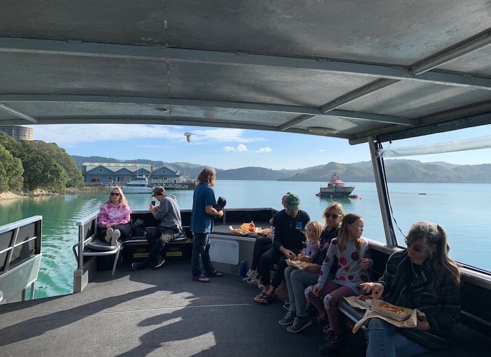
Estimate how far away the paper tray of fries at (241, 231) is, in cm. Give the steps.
Edges: (229, 228), (251, 233)
Real size ~ 36.2 cm
Size in pixels = sqrt((251 - 229)**2 + (233 - 228)**2) = 23 px
Focal length ~ 320 px
Distance = focal length * real size / size in pixels = 320 * 36.2 / 23 = 503.7 cm
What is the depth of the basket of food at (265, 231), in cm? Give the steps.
Edges: (255, 232), (272, 230)
Real size ~ 27.4 cm
Size in pixels = sqrt((272 - 255)**2 + (232 - 230)**2) = 17 px
Distance = focal length * real size / size in pixels = 320 * 27.4 / 17 = 515.8 cm
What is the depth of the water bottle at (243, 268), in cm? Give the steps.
Edges: (244, 261), (243, 278)
Real size ~ 26.2 cm
Size in pixels = sqrt((244 - 243)**2 + (278 - 261)**2) = 17 px
Distance = focal length * real size / size in pixels = 320 * 26.2 / 17 = 493.2 cm
